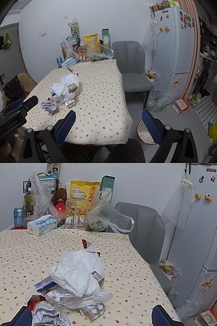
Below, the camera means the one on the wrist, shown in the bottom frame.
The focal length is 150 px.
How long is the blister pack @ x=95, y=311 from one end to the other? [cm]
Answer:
Approximately 4.9 cm.
